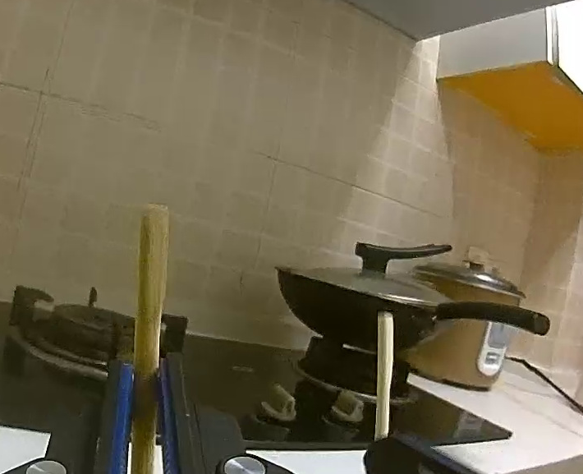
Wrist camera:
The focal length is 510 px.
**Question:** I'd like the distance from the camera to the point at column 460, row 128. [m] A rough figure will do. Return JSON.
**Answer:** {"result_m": 1.3}

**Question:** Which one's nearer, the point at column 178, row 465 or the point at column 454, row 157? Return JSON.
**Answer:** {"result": "point at column 178, row 465"}

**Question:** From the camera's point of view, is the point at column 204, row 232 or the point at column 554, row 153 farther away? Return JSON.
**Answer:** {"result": "point at column 554, row 153"}

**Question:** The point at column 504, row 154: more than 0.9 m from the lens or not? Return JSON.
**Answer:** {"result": true}

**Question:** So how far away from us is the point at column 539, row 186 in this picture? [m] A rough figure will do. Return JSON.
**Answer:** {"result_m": 1.5}

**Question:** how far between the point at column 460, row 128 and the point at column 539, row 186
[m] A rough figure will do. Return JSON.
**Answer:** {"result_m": 0.4}

